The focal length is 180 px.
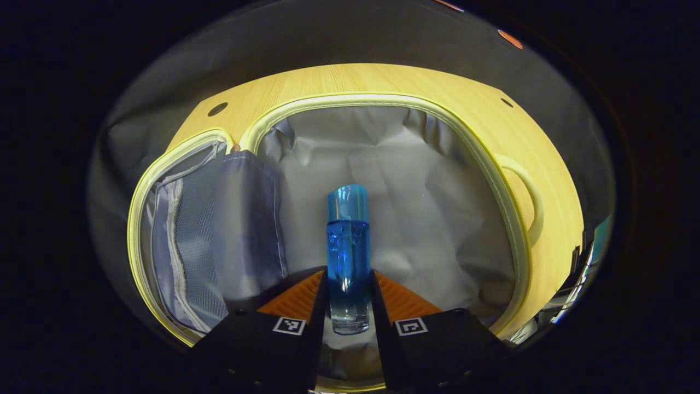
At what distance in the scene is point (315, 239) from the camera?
0.159m

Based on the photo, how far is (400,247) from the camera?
0.158 metres

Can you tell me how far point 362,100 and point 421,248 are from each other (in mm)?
183

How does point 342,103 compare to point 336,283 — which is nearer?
point 336,283

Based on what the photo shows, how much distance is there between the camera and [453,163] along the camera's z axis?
0.176m

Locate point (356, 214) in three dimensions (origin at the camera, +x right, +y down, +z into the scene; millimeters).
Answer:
(6, 13, 138)

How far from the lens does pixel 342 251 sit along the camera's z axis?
0.129 m

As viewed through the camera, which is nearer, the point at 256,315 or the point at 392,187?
the point at 256,315

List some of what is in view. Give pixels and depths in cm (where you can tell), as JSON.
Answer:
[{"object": "mesh zip pocket", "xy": [186, 251]}, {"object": "open yellow-trimmed suitcase", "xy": [509, 218]}, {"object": "blue cap", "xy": [349, 204], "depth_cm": 14.0}, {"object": "light wooden table", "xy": [350, 79], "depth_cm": 30.8}, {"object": "yellow carry handle", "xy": [528, 203]}]

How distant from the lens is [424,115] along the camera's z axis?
167 millimetres

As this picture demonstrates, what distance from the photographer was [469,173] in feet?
0.509

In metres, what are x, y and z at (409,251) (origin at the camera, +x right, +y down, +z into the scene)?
(0.058, 0.056, 0.156)

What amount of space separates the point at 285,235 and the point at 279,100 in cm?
30.4

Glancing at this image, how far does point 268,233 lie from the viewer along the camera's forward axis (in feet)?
0.425

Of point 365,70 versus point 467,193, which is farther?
point 365,70

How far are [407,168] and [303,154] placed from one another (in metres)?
0.125

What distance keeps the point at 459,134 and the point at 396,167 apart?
0.088 meters

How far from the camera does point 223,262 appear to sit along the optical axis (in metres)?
0.092
